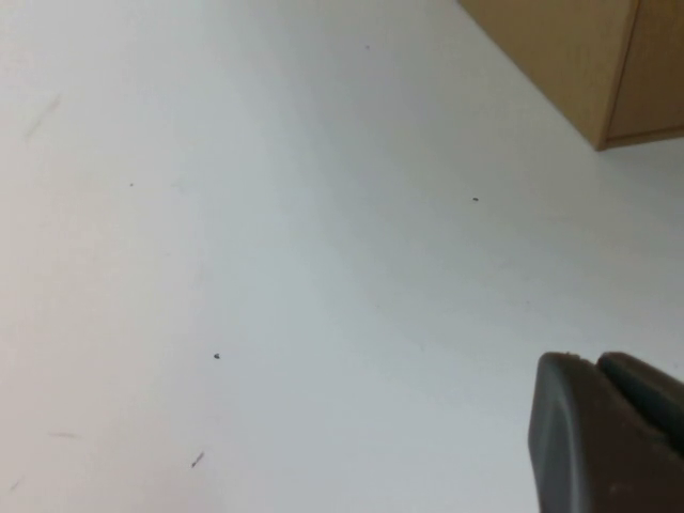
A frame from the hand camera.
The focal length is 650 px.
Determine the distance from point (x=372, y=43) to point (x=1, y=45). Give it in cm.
Around 29.6 cm, point to point.
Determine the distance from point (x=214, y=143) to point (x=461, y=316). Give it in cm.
Around 19.0 cm, point to point.
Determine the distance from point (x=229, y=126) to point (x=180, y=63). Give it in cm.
Around 10.3 cm, point to point.
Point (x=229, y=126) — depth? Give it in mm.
Roughly 388 mm from the viewpoint.
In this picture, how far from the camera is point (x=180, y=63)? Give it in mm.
I'd say 459 mm.
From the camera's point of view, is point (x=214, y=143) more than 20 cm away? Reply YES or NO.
YES
